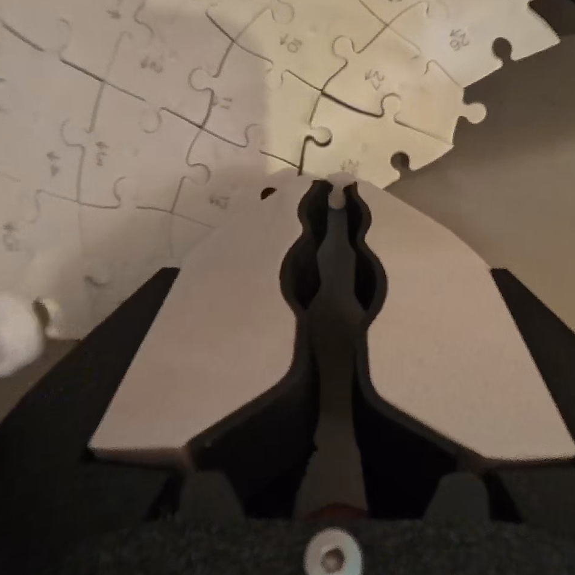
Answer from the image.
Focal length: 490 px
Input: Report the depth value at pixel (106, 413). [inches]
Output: 2.9
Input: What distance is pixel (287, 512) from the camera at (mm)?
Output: 142
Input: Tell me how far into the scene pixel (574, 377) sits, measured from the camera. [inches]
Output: 2.8
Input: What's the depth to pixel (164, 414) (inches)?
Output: 2.8
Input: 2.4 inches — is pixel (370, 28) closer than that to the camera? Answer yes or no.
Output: no
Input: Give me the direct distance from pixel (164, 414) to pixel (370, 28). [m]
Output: 0.107
